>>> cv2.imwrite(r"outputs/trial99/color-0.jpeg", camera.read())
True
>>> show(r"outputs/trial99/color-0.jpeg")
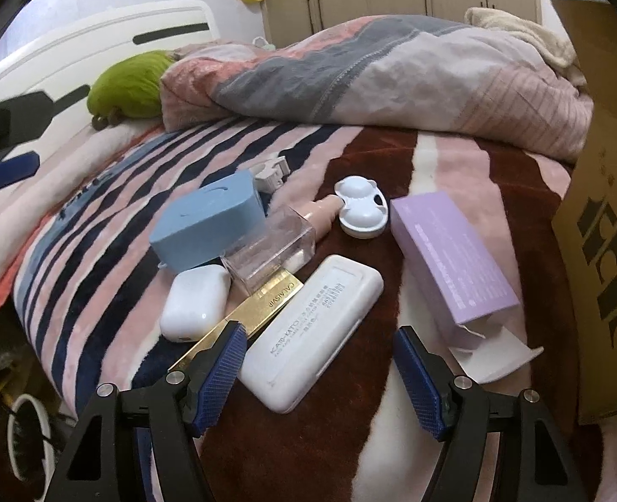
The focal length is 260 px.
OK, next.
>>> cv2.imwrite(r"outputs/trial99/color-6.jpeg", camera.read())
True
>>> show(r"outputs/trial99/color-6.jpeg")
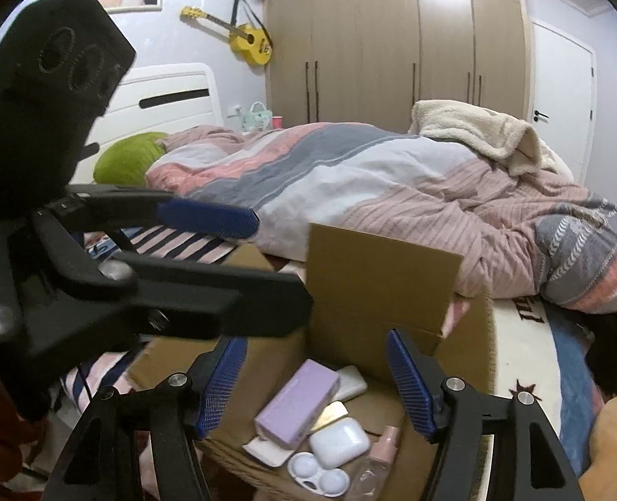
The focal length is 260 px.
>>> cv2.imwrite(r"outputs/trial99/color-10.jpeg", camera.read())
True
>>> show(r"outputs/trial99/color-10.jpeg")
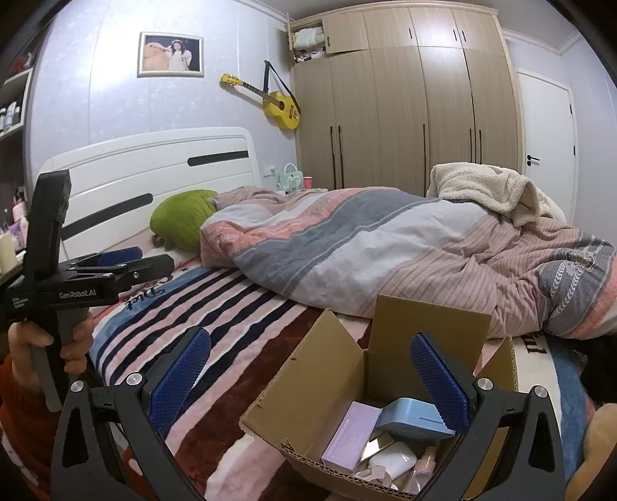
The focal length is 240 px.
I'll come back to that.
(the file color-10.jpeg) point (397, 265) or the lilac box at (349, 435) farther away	Point (397, 265).
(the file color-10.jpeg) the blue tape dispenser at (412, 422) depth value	7 in.
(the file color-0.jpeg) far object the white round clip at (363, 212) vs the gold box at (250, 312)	The white round clip.
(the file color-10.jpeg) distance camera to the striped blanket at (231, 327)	19 in.
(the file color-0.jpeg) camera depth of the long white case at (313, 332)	4 in.
